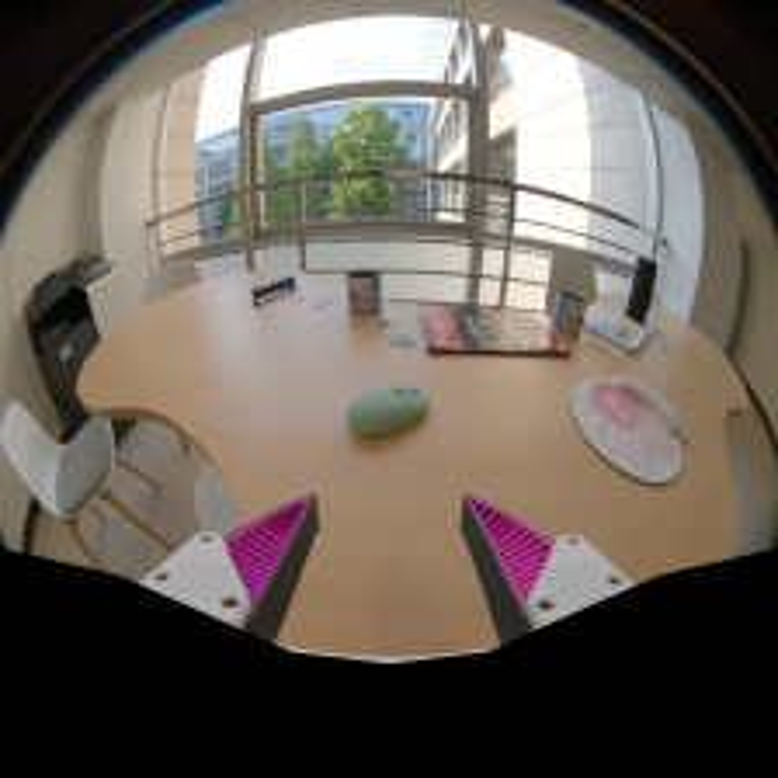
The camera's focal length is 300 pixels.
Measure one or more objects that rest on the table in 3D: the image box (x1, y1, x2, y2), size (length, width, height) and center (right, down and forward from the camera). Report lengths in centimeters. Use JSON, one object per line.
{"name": "green computer mouse", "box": [347, 386, 431, 438], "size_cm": [8.9, 4.4, 3.1], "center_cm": [-0.1, 2.8, 34.8]}

